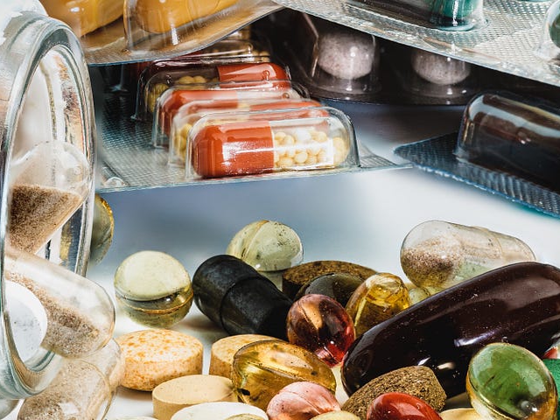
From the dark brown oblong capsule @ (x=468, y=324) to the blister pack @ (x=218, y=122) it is 2.4 inches.
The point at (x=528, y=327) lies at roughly 6.6 inches from the camera.
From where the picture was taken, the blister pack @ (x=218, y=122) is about 8.5 inches away.
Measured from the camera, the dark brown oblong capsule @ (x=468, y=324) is 6.5 inches away.
